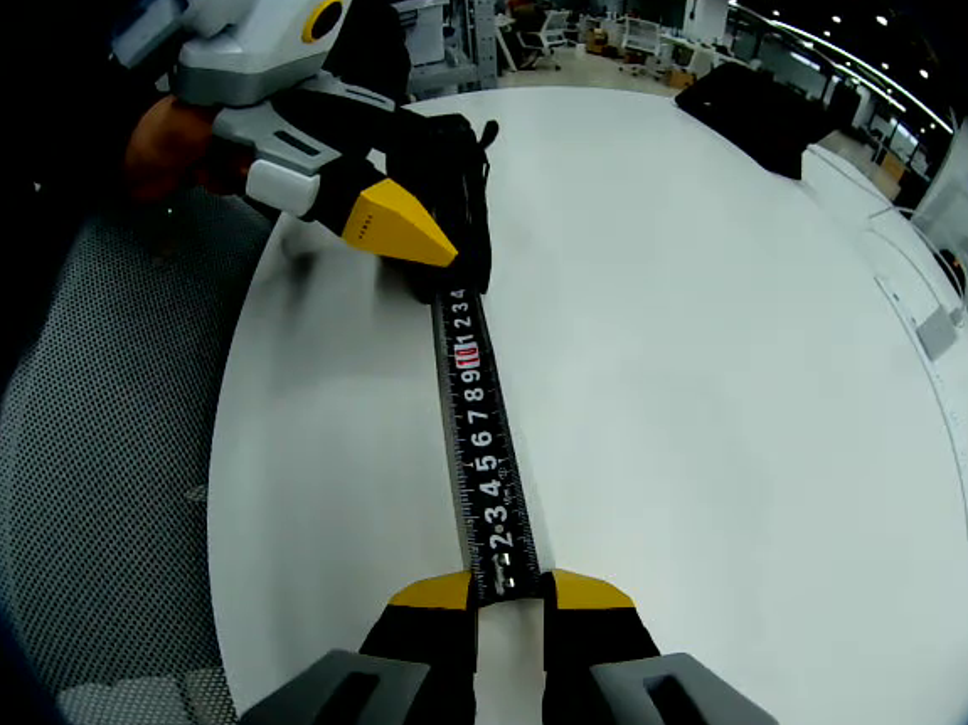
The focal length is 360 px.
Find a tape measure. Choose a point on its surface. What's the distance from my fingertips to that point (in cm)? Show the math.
Where the fingertips would meet: pixel (521, 557), depth ~ 12.5 cm
Tape measure: pixel (487, 490), depth ~ 11.7 cm
Forward = object depth - fingertip depth = 11.7 - 12.5 = -0.8 cm
Right of the fingertips ~ -1.2 cm
Down from the fingertips ~ -3.0 cm
Distance = sqrt(forward**2 + right**2 + down**2) = sqrt((-0.8)**2 + (-1.2)**2 + (-3.0)**2) = 3.3 cm
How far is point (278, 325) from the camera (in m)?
0.186
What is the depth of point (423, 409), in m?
0.157
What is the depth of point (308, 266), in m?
0.208
